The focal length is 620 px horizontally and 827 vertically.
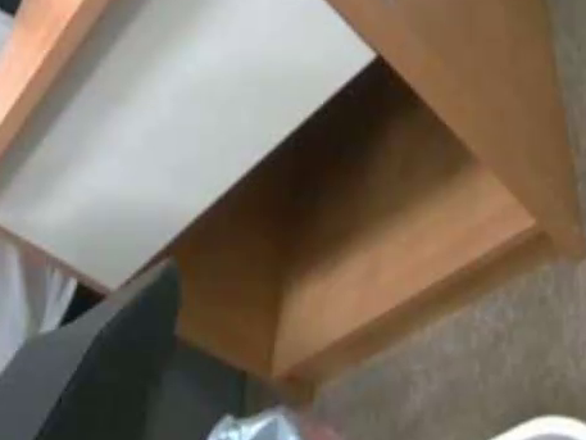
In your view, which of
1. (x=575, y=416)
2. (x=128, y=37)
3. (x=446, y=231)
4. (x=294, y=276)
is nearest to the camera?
(x=128, y=37)

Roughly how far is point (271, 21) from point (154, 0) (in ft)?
0.253

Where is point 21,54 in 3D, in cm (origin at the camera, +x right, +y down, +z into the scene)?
(-22.4, -10.5, 55.8)

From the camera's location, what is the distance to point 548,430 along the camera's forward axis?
25.1 cm

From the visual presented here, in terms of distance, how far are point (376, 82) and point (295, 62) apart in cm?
40.0

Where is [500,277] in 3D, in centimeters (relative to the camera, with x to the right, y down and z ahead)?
(23.1, 4.8, 66.6)

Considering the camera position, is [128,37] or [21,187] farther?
[21,187]

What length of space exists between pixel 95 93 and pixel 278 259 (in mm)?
405

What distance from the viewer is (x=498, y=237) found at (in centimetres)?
60.8

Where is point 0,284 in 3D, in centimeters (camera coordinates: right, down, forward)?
(-29.0, 4.8, 67.8)

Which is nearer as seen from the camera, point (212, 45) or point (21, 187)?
point (212, 45)

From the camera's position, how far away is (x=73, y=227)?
61.2 centimetres

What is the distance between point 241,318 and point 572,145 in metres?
0.423

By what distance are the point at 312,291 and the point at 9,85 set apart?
0.395 m

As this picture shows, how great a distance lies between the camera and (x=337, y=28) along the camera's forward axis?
0.437 m

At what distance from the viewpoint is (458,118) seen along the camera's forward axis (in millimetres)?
492

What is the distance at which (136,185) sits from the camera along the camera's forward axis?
56.3cm

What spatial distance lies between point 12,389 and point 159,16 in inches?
14.49

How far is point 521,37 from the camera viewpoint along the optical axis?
2.138 ft

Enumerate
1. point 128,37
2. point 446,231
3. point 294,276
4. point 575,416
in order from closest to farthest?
point 128,37, point 575,416, point 446,231, point 294,276

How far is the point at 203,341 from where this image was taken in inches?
29.19

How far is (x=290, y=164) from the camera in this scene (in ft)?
3.056

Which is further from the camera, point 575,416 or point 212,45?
point 575,416
